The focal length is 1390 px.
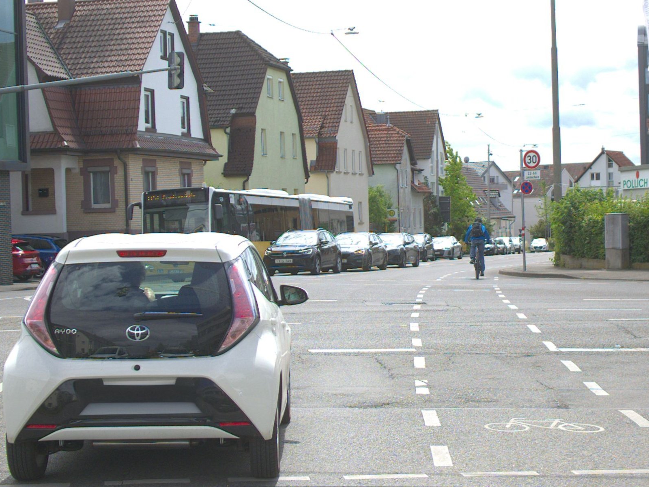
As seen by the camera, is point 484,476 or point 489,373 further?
point 489,373

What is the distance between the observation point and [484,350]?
1667cm

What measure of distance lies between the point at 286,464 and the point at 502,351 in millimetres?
8059

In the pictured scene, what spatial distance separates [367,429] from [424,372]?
154 inches

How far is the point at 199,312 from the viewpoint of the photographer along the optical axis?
7842 mm

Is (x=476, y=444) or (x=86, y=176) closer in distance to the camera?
(x=476, y=444)

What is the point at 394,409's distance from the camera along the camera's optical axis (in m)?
11.9

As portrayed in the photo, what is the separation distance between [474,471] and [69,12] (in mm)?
50295

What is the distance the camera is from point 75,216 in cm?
5140

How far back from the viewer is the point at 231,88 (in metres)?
67.4

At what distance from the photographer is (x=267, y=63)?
67.9 meters

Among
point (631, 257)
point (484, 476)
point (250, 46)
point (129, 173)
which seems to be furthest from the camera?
point (250, 46)

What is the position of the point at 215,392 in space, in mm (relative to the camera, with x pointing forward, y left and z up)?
(7616, 594, -809)

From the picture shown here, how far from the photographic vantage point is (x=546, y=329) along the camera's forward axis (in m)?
19.2

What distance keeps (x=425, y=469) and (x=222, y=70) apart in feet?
199

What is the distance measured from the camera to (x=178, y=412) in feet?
25.0

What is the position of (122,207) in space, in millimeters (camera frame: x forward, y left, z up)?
(52555, 7627, 1333)

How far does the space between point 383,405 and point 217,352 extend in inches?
178

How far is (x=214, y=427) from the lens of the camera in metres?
7.59

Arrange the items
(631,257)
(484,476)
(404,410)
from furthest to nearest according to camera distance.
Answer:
1. (631,257)
2. (404,410)
3. (484,476)

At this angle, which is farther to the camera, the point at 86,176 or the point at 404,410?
the point at 86,176

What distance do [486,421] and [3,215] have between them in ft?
112

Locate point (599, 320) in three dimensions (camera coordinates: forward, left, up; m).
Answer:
(20.42, -4.05, -1.12)
